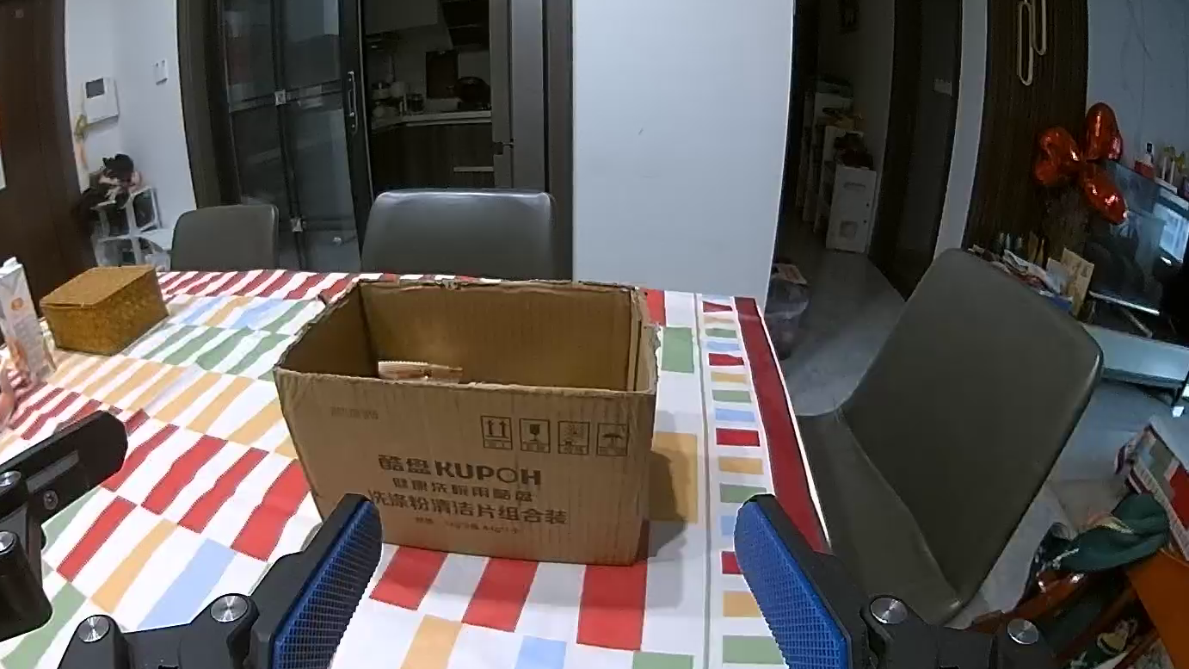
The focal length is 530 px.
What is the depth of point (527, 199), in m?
0.890
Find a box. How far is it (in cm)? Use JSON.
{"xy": [524, 459], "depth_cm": 30.0}
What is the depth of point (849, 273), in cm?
288.1
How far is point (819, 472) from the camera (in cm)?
75.2
